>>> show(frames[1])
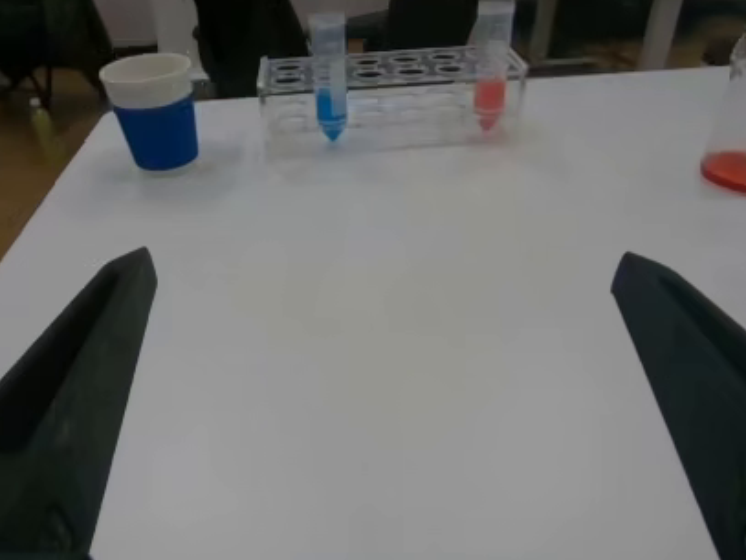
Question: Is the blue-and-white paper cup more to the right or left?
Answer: left

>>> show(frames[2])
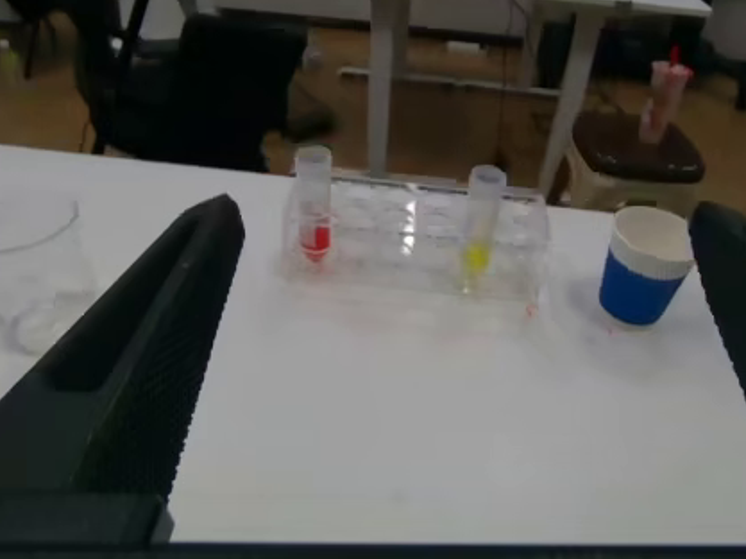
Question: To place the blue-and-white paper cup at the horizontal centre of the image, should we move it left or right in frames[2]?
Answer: left

